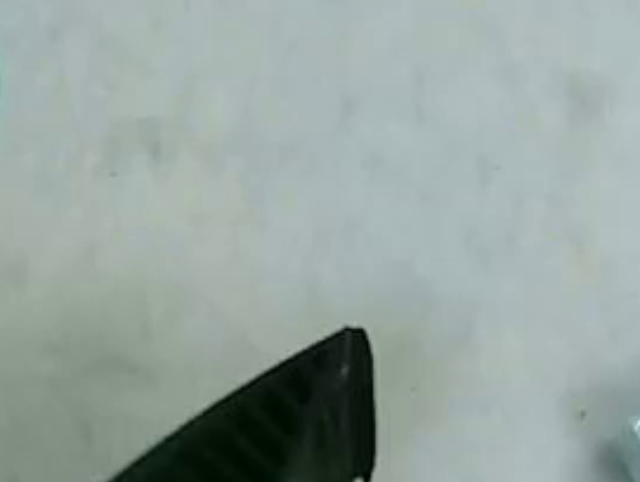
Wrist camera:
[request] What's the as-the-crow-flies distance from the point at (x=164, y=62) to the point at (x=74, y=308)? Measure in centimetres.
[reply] 5.4 cm
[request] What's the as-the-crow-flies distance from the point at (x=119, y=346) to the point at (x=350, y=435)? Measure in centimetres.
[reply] 8.7 cm
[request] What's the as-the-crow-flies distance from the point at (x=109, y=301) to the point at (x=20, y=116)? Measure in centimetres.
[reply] 4.4 cm
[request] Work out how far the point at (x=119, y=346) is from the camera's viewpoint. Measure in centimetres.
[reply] 20.8 cm
